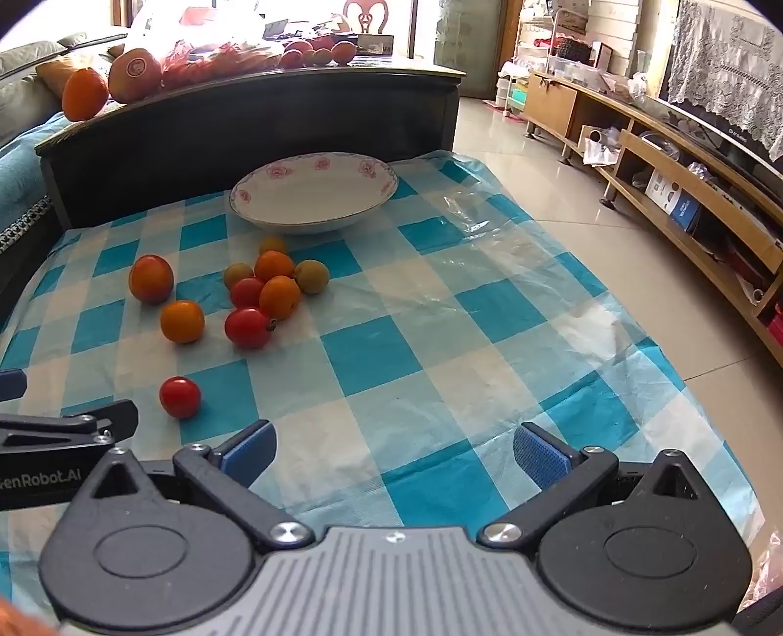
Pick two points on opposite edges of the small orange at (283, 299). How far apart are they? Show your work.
Physical span ≈ 2.9 cm
Opposite edges: (263, 287), (296, 307)
Span in the image = sqrt((296 - 263)^2 + (307 - 287)^2) = 39 px
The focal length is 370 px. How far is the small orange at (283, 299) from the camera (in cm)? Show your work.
Depth = focal length * physical span / span in the image = 370 * 2.9 / 39 = 27.5 cm
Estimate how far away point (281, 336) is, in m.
0.26
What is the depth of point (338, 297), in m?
0.29
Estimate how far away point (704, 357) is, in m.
0.66
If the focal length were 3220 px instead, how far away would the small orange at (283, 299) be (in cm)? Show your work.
Depth = focal length * physical span / span in the image = 3220 * 2.9 / 39 = 239.4 cm
